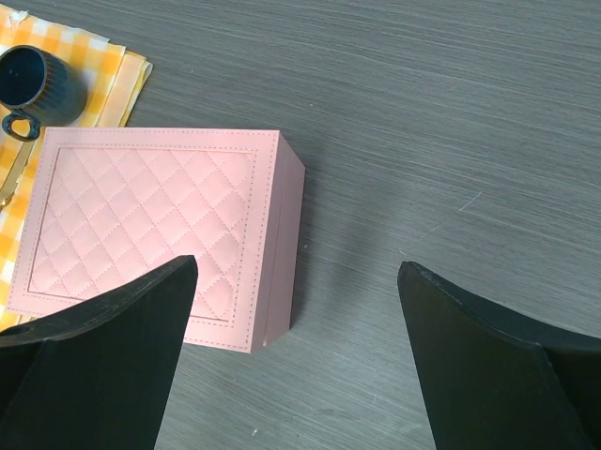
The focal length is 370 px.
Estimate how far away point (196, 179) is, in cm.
29.8
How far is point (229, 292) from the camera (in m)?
0.278
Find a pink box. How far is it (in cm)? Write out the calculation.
Position in the image: (128, 199)
Edge pixels: (26, 218), (296, 245)
Span in the image = √((296 - 26)² + (245 - 218)²) = 271 px
Actual span ≈ 24.4 cm
Distance = focal length × actual span / span in the image = 370 × 24.4 / 271 = 33.3 cm
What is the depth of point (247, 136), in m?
0.294
